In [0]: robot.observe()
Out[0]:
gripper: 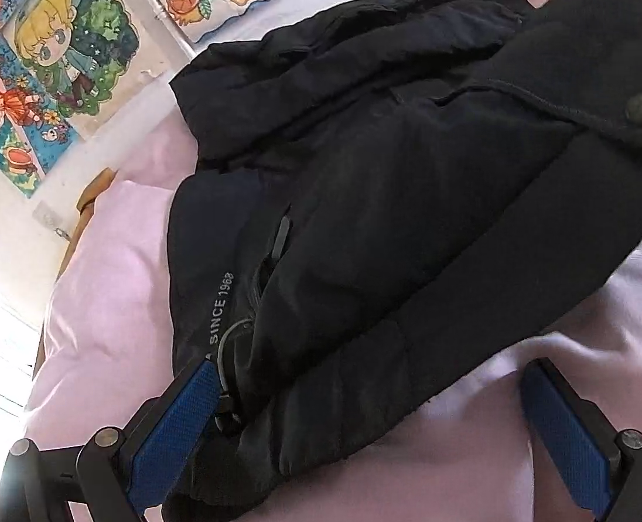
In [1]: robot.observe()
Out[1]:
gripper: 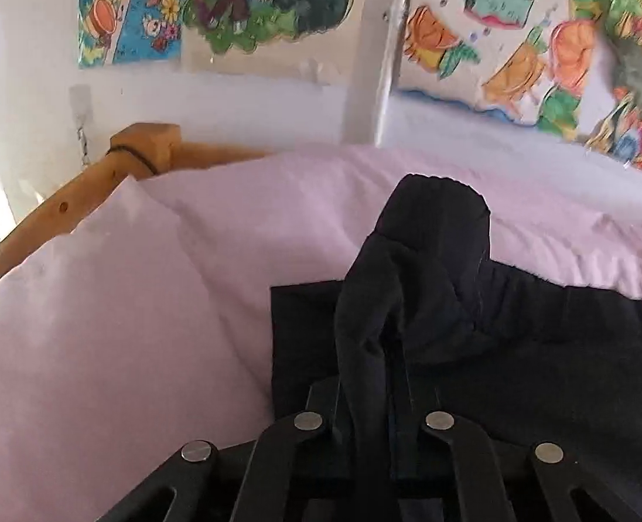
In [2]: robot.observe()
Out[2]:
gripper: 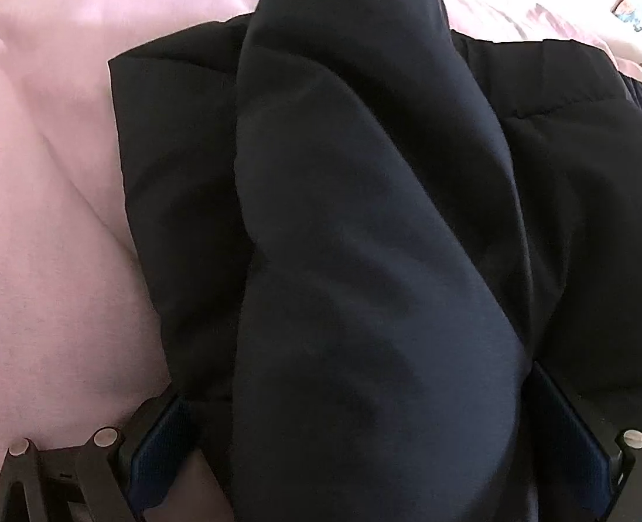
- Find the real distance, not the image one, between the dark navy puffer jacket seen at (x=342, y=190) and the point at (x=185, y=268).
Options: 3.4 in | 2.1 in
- 2.1 in
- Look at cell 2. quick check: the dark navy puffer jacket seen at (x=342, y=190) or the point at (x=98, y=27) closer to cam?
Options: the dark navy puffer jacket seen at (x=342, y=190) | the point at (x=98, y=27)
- the dark navy puffer jacket seen at (x=342, y=190)
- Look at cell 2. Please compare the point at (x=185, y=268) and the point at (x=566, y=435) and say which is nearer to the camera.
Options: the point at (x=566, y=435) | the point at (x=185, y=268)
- the point at (x=566, y=435)
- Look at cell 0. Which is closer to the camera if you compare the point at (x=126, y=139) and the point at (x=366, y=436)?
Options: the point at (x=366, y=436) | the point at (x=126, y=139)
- the point at (x=366, y=436)
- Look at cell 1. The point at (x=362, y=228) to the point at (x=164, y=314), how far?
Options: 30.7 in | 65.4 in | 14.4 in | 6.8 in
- 6.8 in
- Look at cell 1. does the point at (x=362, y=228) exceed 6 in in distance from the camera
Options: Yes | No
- Yes
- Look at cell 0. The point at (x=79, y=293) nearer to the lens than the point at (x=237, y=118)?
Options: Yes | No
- Yes
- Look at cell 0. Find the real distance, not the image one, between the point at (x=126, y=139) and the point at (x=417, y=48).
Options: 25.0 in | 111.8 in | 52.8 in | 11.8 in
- 25.0 in
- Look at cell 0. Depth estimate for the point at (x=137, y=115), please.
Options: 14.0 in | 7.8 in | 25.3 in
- 25.3 in
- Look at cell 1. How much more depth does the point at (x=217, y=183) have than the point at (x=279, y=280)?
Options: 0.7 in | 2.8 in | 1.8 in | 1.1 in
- 2.8 in
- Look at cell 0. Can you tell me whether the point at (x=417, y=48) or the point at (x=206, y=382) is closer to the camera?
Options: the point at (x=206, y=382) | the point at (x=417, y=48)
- the point at (x=206, y=382)
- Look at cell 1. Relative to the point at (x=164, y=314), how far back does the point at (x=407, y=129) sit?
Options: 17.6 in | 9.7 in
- 9.7 in
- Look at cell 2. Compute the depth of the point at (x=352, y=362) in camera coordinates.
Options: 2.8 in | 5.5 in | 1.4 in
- 2.8 in
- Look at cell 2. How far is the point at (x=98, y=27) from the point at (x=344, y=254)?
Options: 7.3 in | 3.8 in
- 7.3 in
